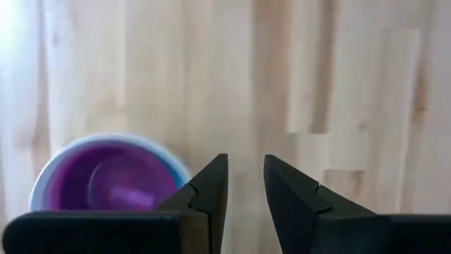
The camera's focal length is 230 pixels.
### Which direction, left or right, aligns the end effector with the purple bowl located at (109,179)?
Left

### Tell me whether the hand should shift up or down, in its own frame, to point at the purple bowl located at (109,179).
Down

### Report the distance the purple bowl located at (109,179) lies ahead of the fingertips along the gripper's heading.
12.0 cm

